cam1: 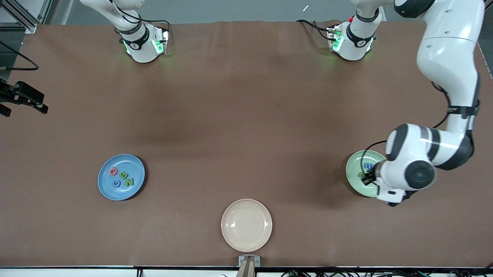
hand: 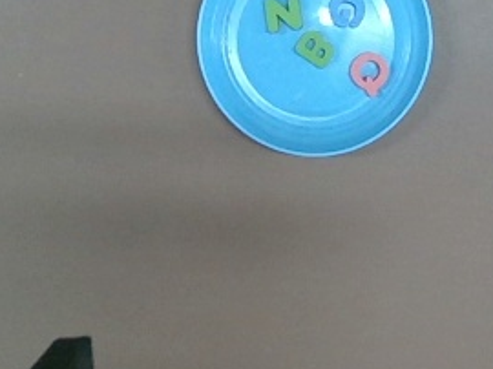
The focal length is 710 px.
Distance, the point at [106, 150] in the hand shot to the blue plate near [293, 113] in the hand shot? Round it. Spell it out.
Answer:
seventeen centimetres
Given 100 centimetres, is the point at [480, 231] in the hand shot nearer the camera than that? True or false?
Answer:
true
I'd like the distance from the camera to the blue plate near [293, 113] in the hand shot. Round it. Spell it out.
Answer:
sixty-one centimetres
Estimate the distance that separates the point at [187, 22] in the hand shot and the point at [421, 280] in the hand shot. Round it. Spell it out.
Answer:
thirty-one centimetres
